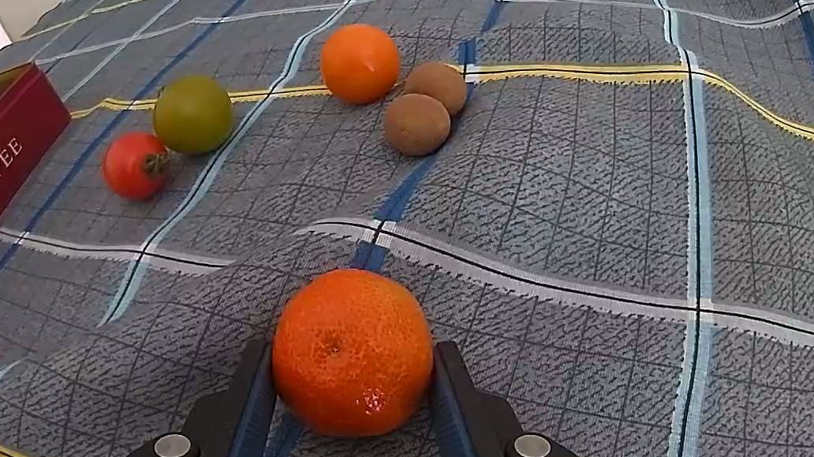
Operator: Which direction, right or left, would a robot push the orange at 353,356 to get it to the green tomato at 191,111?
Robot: Left.
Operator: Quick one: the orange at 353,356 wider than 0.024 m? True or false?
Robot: True.
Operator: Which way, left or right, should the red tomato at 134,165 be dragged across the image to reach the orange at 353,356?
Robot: Right.
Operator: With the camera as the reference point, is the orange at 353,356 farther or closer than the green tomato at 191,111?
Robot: Closer.
